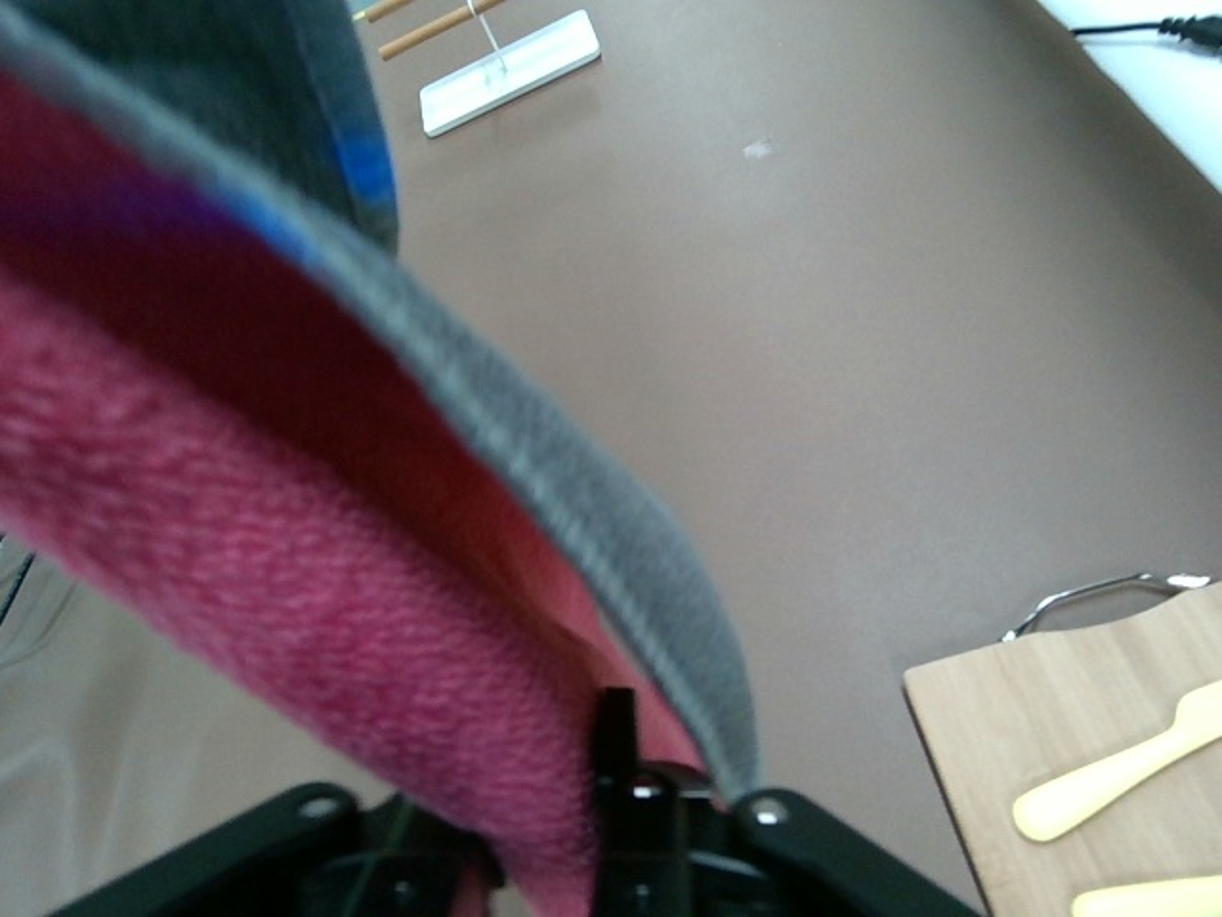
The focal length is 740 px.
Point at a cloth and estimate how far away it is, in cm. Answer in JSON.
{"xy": [294, 352], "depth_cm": 10.8}
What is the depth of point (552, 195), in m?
0.759
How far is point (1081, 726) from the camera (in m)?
0.391
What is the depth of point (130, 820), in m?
0.574
